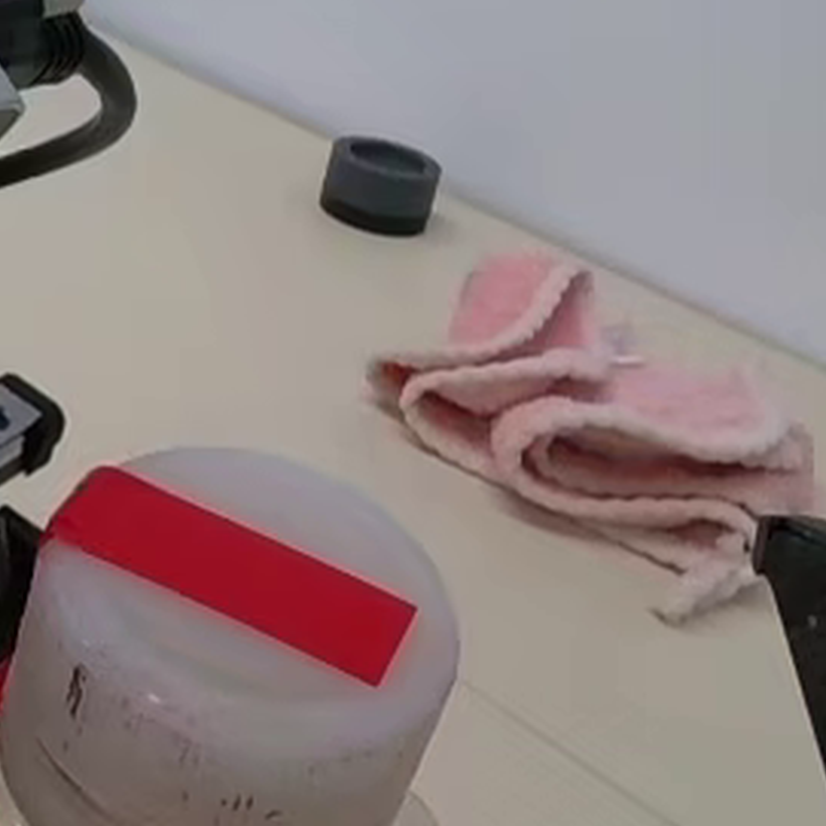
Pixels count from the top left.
the pink cloth/the wide white cap closer to camera ... wide white cap
the red strip at (144, 531) maximum length (centimetres) ... 3.3
real distance the wide white cap at (199, 769) to the pink cloth at (665, 458) (centimetres) ... 39.1
camera-to-red strip at (144, 531) distance (centimetres) ... 10.9
